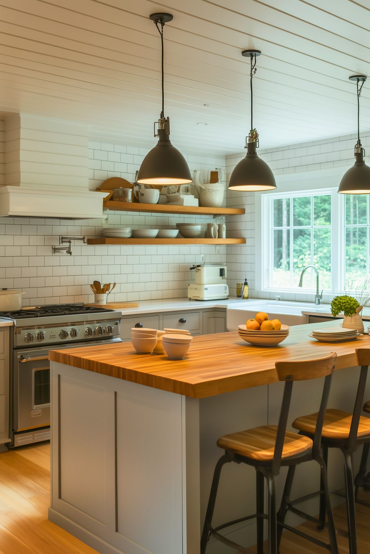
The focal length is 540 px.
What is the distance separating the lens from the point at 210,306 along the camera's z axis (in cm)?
557

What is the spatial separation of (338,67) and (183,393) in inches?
97.8

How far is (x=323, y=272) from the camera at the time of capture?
578 cm

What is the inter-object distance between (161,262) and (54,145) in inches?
76.5

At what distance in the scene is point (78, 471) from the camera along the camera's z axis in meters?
2.78

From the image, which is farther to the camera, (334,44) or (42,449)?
(42,449)

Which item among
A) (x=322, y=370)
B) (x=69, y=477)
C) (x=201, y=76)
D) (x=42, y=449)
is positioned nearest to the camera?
(x=322, y=370)

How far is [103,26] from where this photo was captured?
2.80 metres

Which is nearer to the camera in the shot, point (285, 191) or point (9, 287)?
point (9, 287)

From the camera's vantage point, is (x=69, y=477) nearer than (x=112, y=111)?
Yes

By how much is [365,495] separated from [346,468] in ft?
3.09

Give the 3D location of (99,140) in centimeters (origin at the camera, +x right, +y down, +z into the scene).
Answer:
(-87, -138, 545)

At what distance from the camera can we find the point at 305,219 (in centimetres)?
591

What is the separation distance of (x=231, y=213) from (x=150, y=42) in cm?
343

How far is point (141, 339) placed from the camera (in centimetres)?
278

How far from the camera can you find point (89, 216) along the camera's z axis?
193 inches

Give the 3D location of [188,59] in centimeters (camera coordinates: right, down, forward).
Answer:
(2, -133, 328)

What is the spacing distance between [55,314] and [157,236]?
1.75 m

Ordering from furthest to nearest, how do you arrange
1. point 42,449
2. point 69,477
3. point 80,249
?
point 80,249, point 42,449, point 69,477

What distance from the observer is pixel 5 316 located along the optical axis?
4312 millimetres

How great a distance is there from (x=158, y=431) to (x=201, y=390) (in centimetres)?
34

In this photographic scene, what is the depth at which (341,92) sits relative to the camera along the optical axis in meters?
3.99

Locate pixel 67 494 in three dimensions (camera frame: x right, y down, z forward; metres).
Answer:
(-0.63, 1.16, 2.88)
